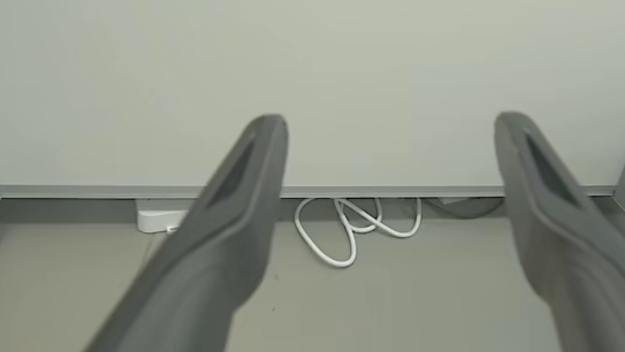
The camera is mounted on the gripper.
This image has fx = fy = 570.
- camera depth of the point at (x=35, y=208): 35.5 inches
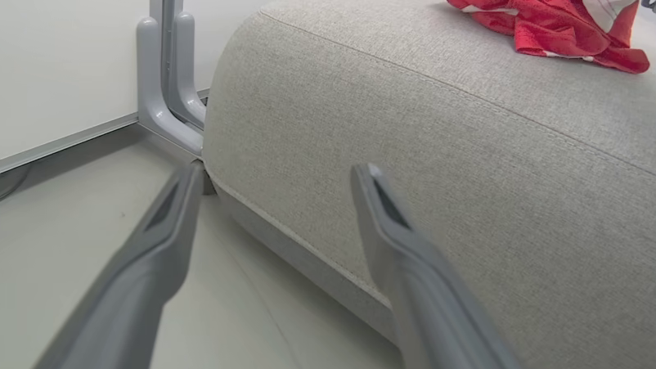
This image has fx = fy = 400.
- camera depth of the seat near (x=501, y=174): 12.3 inches
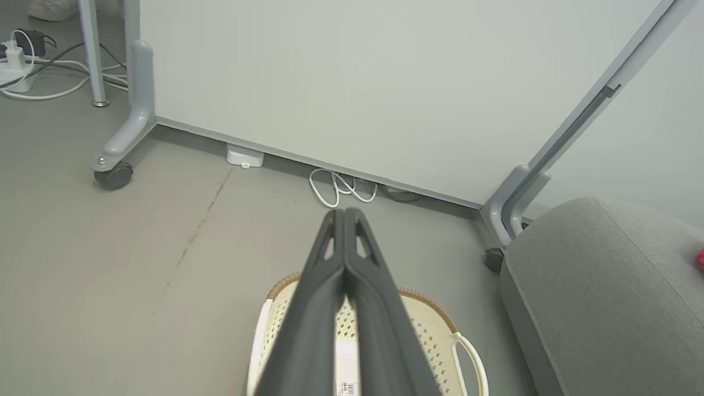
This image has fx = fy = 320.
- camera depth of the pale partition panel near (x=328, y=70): 26.4 inches
